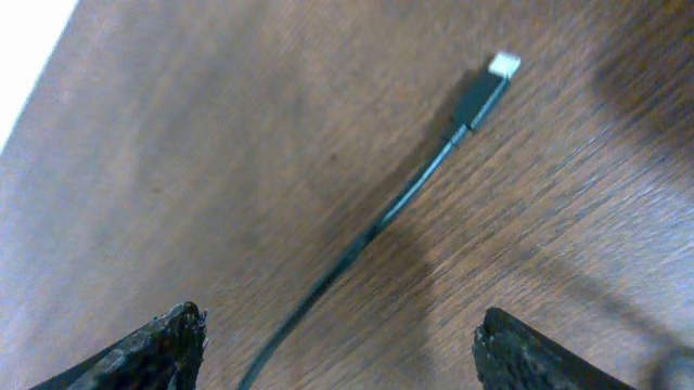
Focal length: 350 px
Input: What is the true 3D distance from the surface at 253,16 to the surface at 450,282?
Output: ~14.0 cm
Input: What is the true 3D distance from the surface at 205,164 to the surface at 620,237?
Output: ~16.6 cm
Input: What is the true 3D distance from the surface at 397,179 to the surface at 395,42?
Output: ~5.1 cm
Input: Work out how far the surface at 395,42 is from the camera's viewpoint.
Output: ~13.2 cm
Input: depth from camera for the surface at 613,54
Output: ~10.5 cm
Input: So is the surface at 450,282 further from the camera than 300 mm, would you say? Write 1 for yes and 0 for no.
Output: 0
